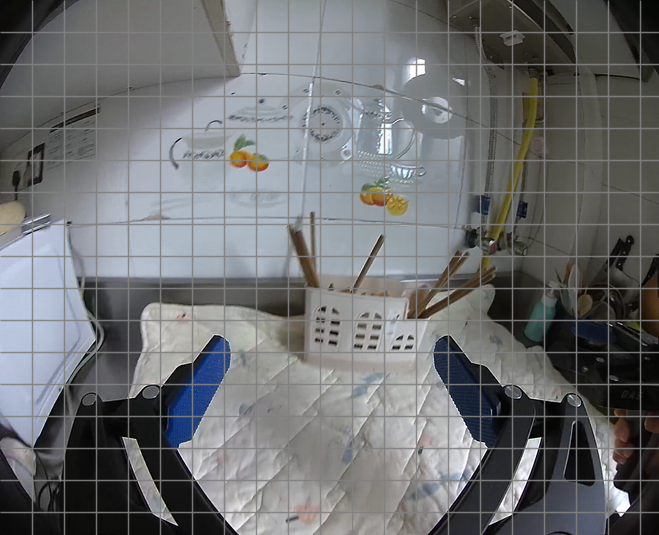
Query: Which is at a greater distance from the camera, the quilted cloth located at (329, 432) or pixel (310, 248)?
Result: Pixel (310, 248), it's more distant.
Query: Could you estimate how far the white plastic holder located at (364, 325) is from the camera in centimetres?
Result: About 36.5 cm.
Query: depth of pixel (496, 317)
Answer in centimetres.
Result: Looks like 58.9 cm.
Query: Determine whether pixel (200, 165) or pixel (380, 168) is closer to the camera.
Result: It's pixel (200, 165).
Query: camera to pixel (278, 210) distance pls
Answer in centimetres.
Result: The camera is 40.9 cm from pixel (278, 210).
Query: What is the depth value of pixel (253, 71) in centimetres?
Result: Maybe 31.0 cm.
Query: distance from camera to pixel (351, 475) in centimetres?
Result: About 21.4 cm from the camera.
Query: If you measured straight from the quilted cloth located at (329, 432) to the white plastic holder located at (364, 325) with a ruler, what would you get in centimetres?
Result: It's about 16.2 cm.
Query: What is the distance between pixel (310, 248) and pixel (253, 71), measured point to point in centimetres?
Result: About 32.9 cm, straight-line.
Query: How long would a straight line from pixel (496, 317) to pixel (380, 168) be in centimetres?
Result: approx 51.4 cm
